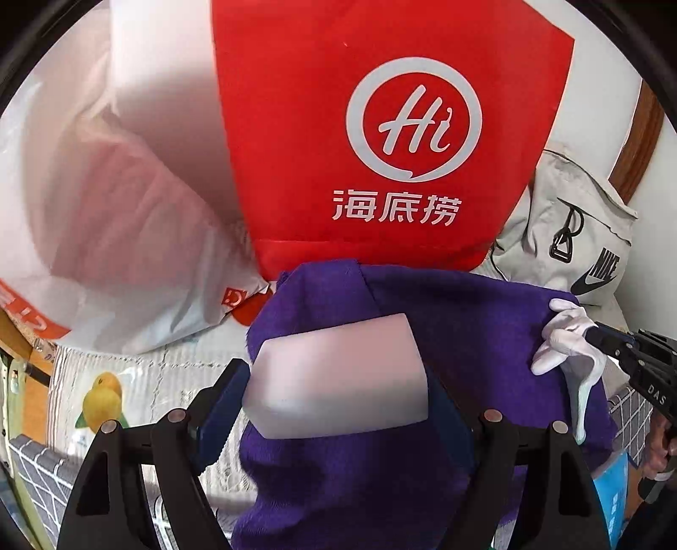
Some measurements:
Checking: how far is the spot at x=274, y=126 from my camera right now? Answer in a sentence. The spot at x=274, y=126 is at a depth of 4.8 inches.
Checking: how far is the spot at x=284, y=117 from my camera right now? Answer in a sentence. The spot at x=284, y=117 is at a depth of 4.6 inches.
Checking: how far is the spot at x=399, y=155 from my camera right now? Answer in a sentence. The spot at x=399, y=155 is at a depth of 5.5 inches.
Checking: how far is the spot at x=366, y=301 from my camera right now? Answer in a sentence. The spot at x=366, y=301 is at a depth of 8.3 inches.
Checking: how far is the spot at x=268, y=302 from my camera right now? Answer in a sentence. The spot at x=268, y=302 is at a depth of 7.1 inches.
Checking: how far is the spot at x=363, y=427 from my camera right now? Answer in a sentence. The spot at x=363, y=427 is at a depth of 4.0 inches.
